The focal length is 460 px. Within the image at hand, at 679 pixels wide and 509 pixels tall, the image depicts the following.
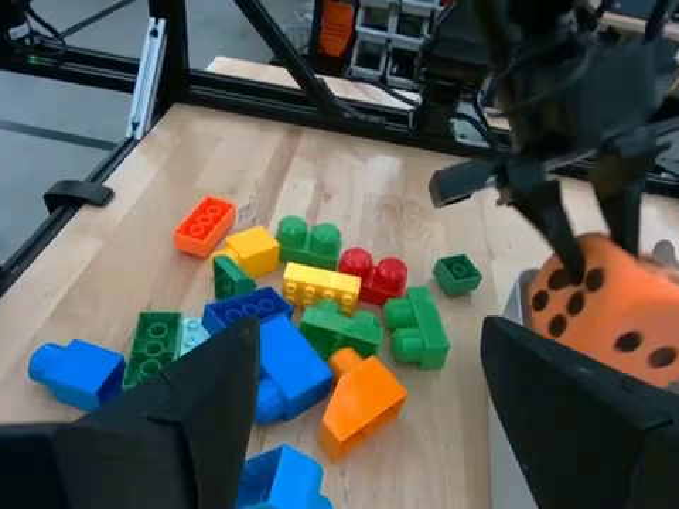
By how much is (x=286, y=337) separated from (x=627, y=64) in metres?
0.26

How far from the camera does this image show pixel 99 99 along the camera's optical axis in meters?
2.28

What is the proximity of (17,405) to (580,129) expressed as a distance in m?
0.39

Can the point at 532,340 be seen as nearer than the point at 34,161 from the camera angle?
Yes

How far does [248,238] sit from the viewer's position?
0.40m

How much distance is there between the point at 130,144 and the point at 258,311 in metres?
0.32

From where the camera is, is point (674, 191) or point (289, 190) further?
point (674, 191)

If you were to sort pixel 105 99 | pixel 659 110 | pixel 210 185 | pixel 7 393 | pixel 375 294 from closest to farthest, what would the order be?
1. pixel 659 110
2. pixel 7 393
3. pixel 375 294
4. pixel 210 185
5. pixel 105 99

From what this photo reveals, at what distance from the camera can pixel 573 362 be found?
0.08m

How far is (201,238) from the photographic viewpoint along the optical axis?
16.28 inches

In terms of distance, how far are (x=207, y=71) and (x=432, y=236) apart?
421mm

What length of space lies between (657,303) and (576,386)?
0.760 feet

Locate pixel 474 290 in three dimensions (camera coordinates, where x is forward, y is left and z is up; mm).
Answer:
(446, -131, -35)

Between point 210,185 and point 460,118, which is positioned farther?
point 460,118

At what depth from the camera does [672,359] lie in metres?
0.27

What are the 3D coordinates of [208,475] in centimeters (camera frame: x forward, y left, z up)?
(7.1, 2.1, -3.5)

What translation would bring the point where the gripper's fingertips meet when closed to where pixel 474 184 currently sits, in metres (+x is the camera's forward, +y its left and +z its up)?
(0.175, -0.075, 0.063)

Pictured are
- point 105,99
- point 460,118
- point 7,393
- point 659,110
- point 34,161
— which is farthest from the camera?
point 105,99

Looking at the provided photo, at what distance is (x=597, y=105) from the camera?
0.800 feet

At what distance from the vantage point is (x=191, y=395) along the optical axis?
6.7cm

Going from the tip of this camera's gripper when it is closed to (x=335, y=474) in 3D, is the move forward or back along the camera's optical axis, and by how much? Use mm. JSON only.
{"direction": "forward", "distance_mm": 189}

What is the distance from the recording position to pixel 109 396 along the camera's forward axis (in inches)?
11.73

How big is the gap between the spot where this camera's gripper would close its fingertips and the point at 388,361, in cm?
27.1

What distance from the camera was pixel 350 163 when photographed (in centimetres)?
58.2

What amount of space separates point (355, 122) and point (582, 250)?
1.319 feet

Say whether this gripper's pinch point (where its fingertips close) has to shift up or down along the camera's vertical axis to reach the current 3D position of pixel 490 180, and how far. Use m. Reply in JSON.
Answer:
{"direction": "up", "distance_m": 0.066}

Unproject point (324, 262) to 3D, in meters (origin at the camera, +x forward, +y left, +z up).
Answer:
(0.422, 0.014, -0.007)
